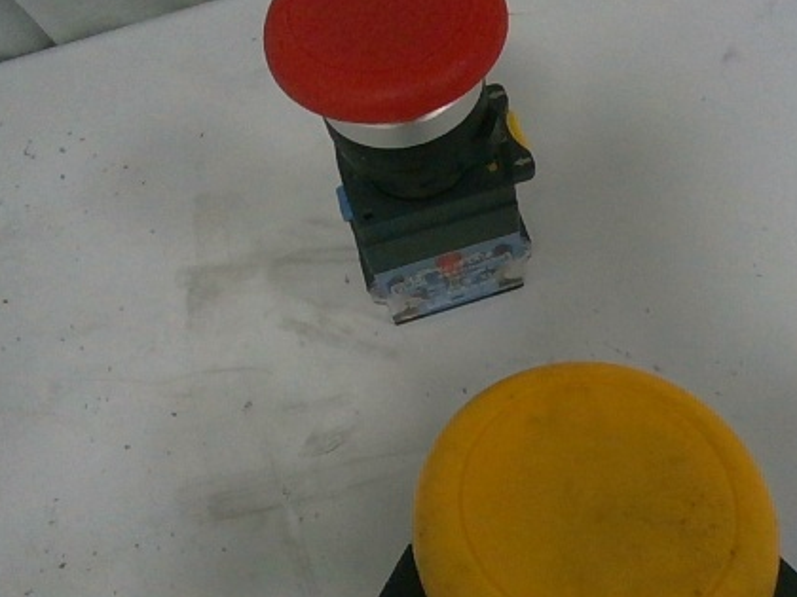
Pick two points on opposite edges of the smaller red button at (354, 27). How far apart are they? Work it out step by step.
Actual span ≈ 3.8 cm
Endpoints: (264, 27), (507, 27)
Span in pixels = 507 − 264 = 243 px
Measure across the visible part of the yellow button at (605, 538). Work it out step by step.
Actual span ≈ 3.5 cm
Endpoints: (414, 538), (777, 538)
Span in pixels = 777 − 414 = 363 px
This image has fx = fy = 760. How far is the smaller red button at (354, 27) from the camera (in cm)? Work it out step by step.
Depth = focal length × actual span ÷ span in pixels = 760 × 3.8 ÷ 243 = 11.9 cm
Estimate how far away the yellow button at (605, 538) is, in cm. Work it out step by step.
Depth = focal length × actual span ÷ span in pixels = 760 × 3.5 ÷ 363 = 7.3 cm
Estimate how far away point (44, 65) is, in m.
0.221
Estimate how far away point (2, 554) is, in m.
0.162
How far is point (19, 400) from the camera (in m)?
0.177
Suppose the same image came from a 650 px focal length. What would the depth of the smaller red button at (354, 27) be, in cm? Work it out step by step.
Depth = focal length × actual span ÷ span in pixels = 650 × 3.8 ÷ 243 = 10.2 cm
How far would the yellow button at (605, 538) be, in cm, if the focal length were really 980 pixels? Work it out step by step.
Depth = focal length × actual span ÷ span in pixels = 980 × 3.5 ÷ 363 = 9.4 cm
